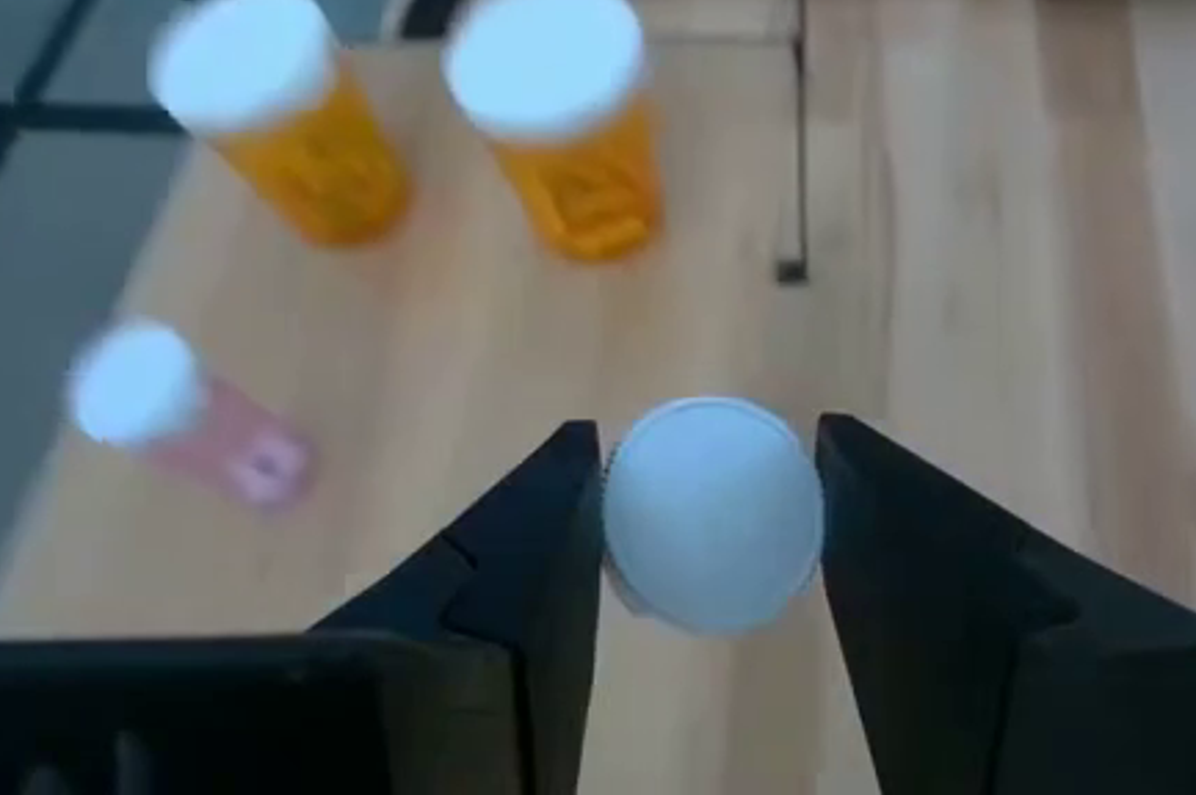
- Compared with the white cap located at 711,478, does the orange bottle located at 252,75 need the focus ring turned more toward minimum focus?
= no
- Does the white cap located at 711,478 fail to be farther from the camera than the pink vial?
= yes
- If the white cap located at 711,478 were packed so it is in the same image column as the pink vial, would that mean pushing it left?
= yes
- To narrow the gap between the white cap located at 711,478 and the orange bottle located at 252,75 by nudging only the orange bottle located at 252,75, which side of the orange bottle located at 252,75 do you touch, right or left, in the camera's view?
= left
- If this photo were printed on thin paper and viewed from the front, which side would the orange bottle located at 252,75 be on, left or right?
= left
